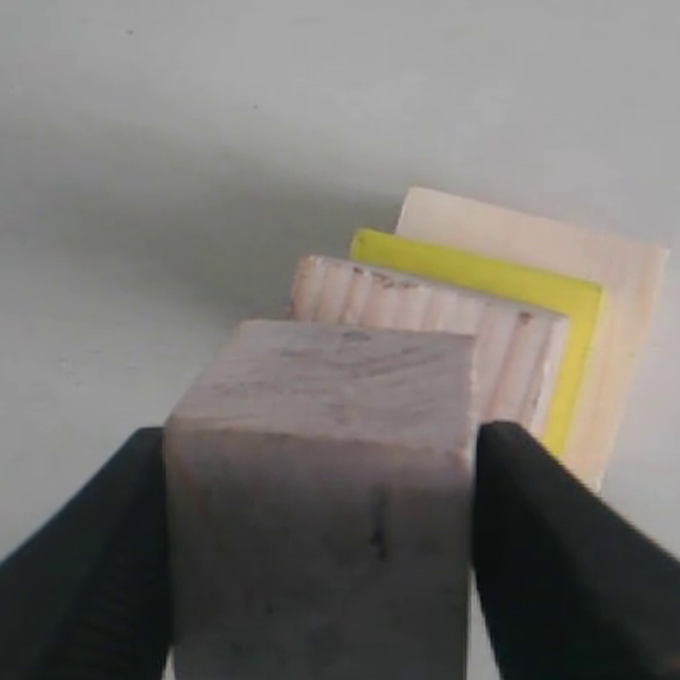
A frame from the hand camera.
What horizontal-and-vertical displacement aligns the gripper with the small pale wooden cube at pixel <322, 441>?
left by 0.1 centimetres and up by 1.9 centimetres
